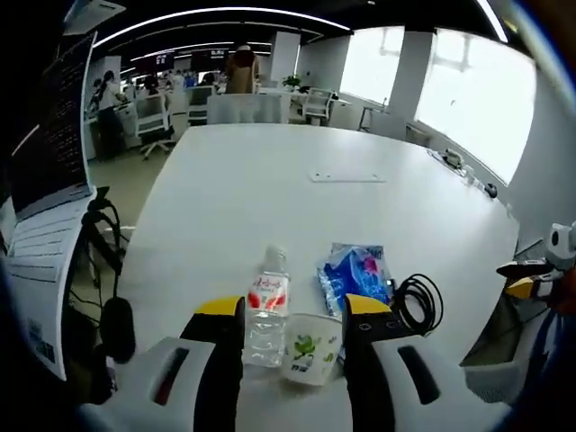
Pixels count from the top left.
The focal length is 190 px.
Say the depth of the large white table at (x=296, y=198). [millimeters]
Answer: 449mm.
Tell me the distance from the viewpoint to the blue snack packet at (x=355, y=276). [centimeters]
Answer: 25.8cm.
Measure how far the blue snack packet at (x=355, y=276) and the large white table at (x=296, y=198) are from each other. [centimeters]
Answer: 24.6cm.
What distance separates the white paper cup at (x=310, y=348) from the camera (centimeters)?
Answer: 16.0cm.
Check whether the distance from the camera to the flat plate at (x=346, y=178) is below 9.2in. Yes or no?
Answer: No.
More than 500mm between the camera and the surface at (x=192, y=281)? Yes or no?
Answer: No.
